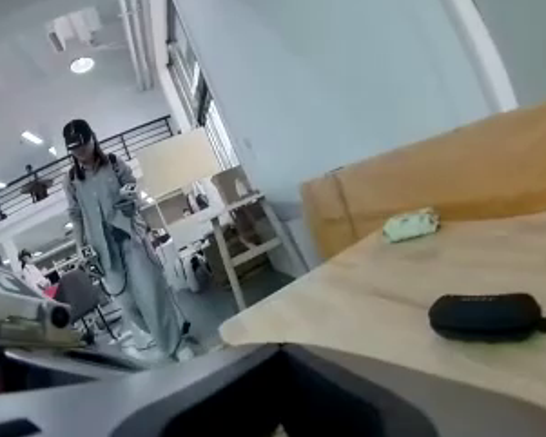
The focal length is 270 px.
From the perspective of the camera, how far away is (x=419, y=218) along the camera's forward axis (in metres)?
0.75

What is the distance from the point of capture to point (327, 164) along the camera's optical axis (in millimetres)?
1375

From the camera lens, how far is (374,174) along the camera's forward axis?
102.9 cm

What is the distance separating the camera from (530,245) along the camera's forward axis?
0.43 metres

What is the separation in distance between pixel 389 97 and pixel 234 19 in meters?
1.34

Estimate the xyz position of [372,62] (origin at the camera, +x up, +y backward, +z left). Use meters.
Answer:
(0.552, -0.852, -0.352)

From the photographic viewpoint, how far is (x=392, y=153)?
90.8cm

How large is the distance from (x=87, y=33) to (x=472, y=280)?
6.16m

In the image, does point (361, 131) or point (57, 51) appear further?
point (57, 51)

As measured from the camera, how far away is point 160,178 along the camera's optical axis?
310.9 cm

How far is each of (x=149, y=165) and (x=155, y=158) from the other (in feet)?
0.36

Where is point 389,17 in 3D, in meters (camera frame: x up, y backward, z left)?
(0.636, -0.702, -0.365)

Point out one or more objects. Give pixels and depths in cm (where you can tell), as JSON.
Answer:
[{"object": "case", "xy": [490, 316], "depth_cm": 29.5}, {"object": "person", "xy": [109, 240]}]

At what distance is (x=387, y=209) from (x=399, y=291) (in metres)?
0.54

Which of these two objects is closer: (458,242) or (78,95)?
(458,242)

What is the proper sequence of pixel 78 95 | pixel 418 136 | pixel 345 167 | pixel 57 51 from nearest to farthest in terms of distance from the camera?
pixel 418 136 < pixel 345 167 < pixel 57 51 < pixel 78 95

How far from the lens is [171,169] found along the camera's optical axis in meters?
3.14

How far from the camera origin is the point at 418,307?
46.2 centimetres
